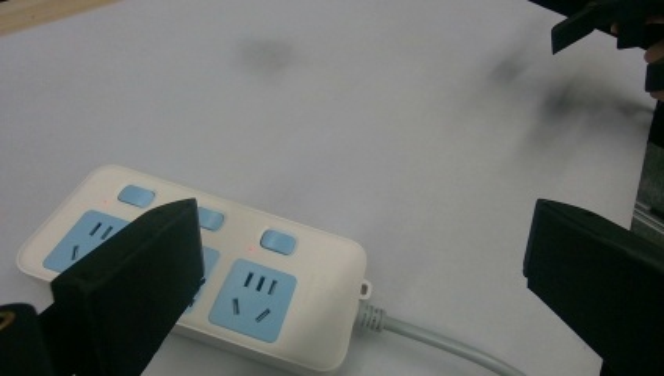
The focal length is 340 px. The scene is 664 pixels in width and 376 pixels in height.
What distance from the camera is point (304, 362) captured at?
15.4 centimetres

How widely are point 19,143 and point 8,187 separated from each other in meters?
0.04

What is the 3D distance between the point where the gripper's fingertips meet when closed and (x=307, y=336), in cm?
8.1

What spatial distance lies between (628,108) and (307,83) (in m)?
0.35

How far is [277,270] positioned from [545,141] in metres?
0.28

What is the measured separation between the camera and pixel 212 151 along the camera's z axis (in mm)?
253

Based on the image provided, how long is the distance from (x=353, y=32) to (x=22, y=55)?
0.30m

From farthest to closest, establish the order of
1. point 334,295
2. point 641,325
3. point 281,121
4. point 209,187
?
point 281,121 > point 209,187 > point 334,295 > point 641,325

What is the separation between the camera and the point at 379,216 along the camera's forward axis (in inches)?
9.50

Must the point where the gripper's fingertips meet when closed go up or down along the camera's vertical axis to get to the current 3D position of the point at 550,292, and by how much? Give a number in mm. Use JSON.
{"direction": "down", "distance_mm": 18}

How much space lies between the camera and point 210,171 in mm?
242

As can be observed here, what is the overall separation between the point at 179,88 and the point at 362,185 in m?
0.17

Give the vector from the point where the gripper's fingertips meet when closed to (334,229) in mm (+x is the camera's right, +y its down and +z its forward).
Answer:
(-8, 20, 116)

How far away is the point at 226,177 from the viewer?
0.789ft

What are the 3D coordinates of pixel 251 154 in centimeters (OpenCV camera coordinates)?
(-6.1, -2.6, 25.6)

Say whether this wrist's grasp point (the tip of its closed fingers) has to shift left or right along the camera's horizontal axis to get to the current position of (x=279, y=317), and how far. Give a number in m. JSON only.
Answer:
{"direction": "left", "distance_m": 0.035}

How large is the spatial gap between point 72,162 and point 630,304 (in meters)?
0.29

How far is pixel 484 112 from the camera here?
329 millimetres

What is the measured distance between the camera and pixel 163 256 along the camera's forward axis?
0.234ft

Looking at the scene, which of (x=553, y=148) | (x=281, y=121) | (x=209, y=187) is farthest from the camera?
(x=553, y=148)

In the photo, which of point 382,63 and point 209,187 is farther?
point 382,63

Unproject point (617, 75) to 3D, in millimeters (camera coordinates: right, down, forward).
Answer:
(347, -136, 410)

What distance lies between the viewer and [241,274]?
174mm

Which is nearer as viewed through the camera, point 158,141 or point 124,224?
point 124,224

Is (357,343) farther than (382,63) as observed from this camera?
No

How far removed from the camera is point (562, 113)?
0.35 m

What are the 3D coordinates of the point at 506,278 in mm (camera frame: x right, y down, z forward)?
(117, 60, 228)
